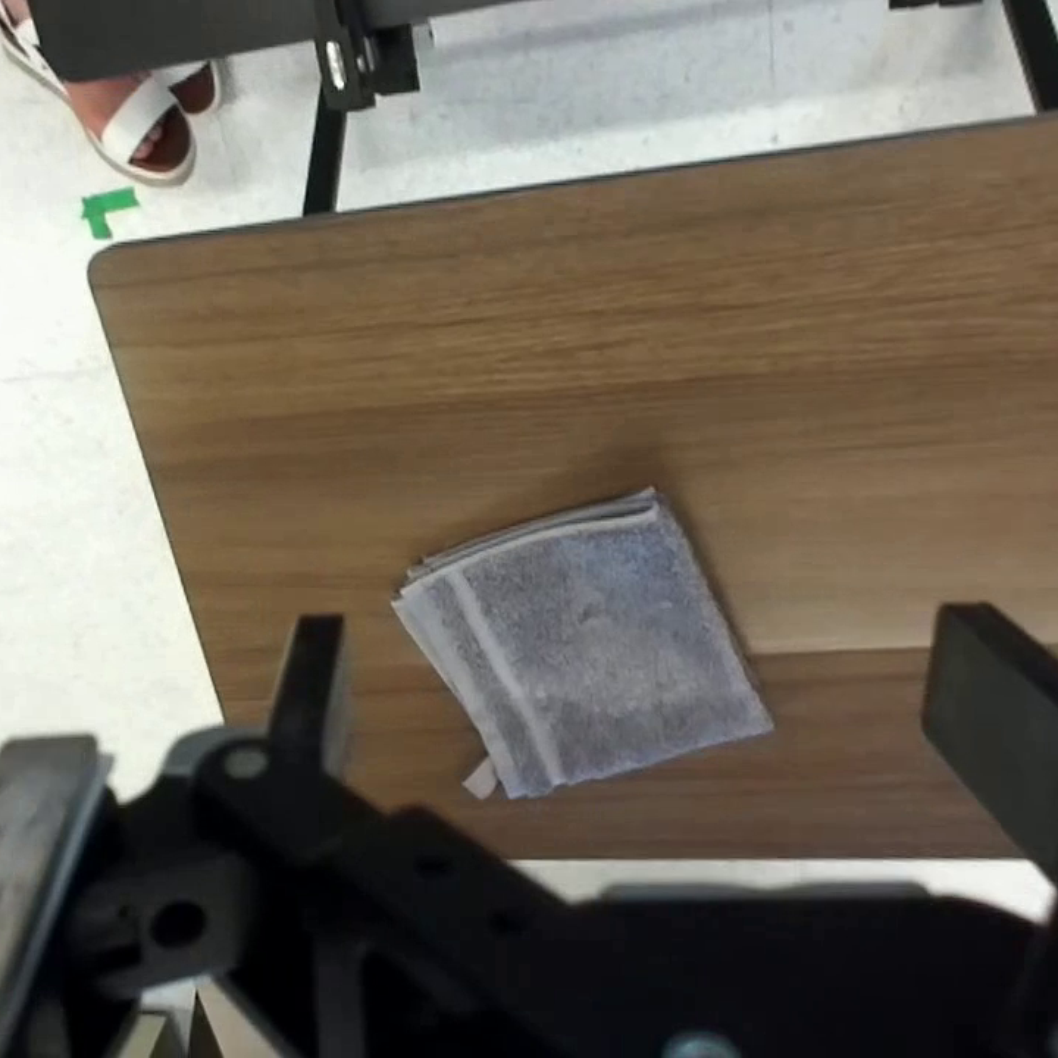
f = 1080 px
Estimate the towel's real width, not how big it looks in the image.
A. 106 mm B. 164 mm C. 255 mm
B.
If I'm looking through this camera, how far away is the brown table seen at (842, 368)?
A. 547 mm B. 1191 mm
A.
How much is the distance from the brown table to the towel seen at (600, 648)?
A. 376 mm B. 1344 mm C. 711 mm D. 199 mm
D.
